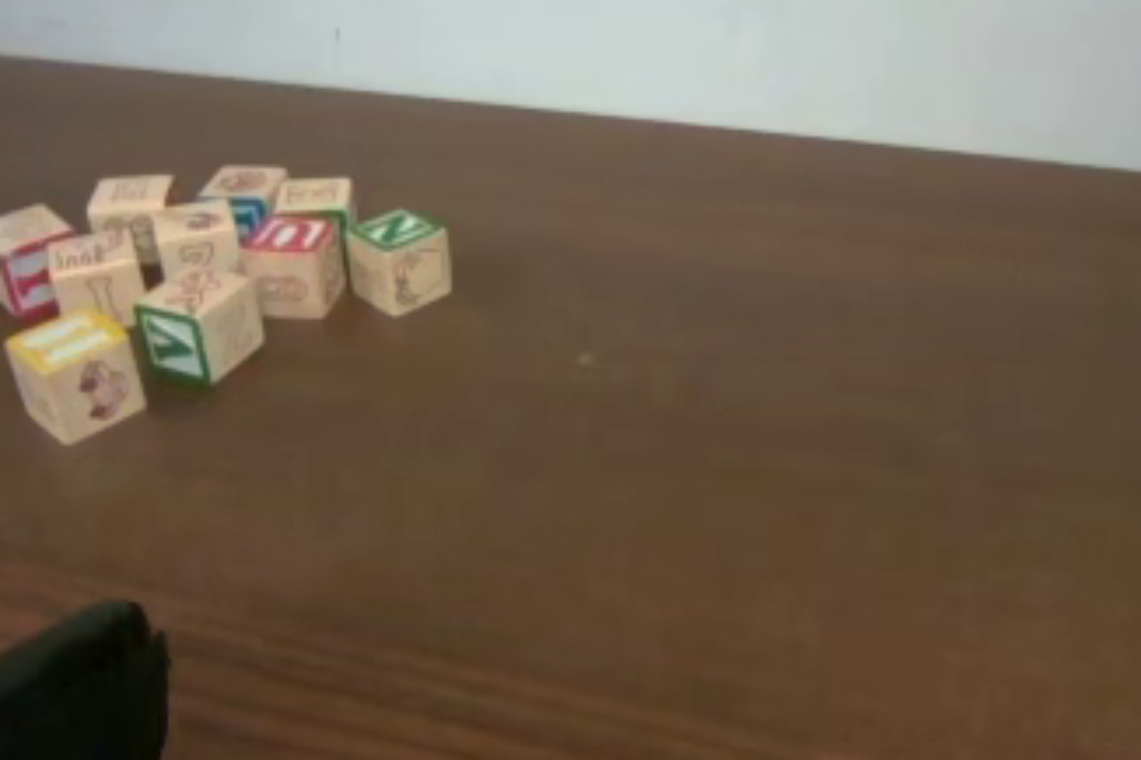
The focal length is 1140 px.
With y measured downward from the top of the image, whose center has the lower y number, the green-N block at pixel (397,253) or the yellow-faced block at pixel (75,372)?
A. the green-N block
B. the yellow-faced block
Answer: A. the green-N block
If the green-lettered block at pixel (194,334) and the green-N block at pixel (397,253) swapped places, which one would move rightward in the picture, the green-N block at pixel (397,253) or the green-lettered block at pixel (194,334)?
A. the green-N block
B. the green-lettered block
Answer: B. the green-lettered block
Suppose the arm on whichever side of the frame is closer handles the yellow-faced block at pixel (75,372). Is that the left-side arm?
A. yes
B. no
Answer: A. yes
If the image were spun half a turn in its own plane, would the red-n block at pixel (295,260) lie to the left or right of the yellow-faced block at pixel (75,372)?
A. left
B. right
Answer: A. left
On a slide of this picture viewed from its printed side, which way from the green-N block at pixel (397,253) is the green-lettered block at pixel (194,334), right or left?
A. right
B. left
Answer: B. left
